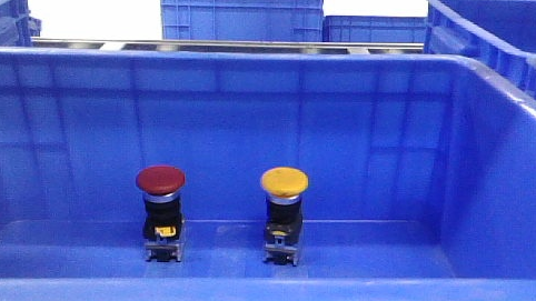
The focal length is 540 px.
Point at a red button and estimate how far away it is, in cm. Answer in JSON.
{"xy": [160, 179], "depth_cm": 40.9}
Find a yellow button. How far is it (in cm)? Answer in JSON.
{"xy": [285, 181], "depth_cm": 40.8}
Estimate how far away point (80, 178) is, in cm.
45.8
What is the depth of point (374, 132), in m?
0.45
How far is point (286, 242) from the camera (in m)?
0.42
